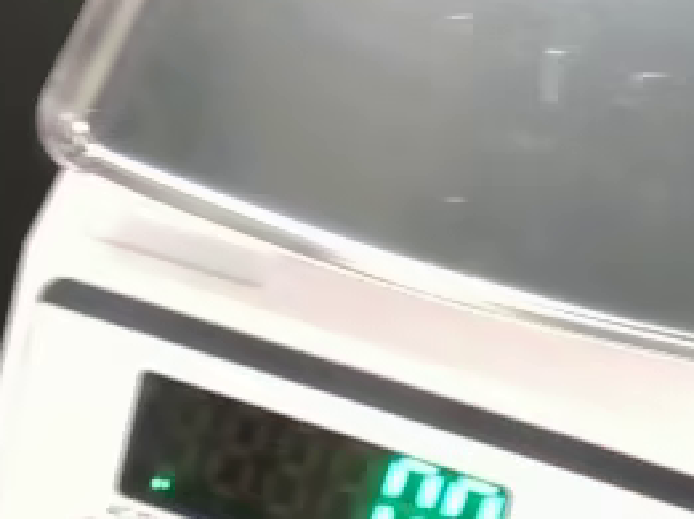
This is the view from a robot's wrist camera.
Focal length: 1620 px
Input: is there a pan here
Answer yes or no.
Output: Yes.
